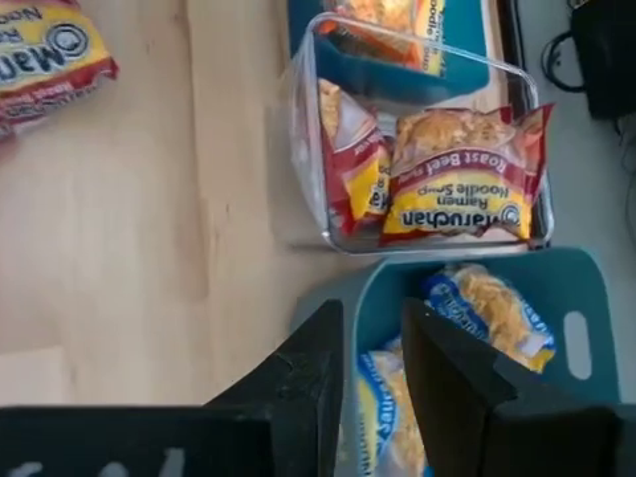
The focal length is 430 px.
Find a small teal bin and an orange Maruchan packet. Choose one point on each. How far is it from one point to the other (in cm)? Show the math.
Small teal bin: pixel (555, 276), depth ≈ 39.6 cm
Orange Maruchan packet: pixel (353, 138), depth ≈ 29.5 cm
Difference in the image plane ≈ 21.7 cm
Depth difference = 39.6 - 29.5 = 10.1 cm
Straight-line distance = √(difference in the image plane² + depth difference²) = √(21.7² + 10.1²) = 23.9 cm
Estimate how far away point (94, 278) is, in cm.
27.7
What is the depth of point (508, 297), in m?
0.340
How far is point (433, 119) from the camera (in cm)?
34.0
